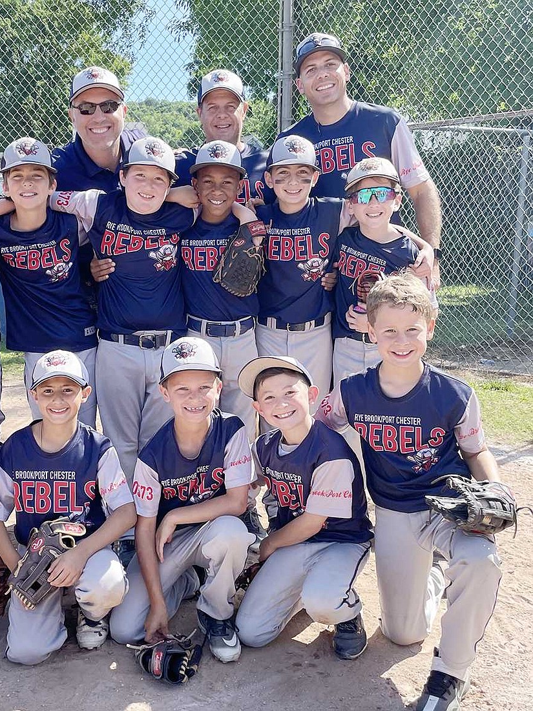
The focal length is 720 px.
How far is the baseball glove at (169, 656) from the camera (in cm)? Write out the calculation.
Edge pixels: (135, 656), (204, 640)
True size ≈ 27.0 cm
Size in the image = sqrt((204 - 135)^2 + (656 - 640)^2) = 71 px
Distance = focal length * true size / size in the image = 720 * 27.0 / 71 = 273.8 cm
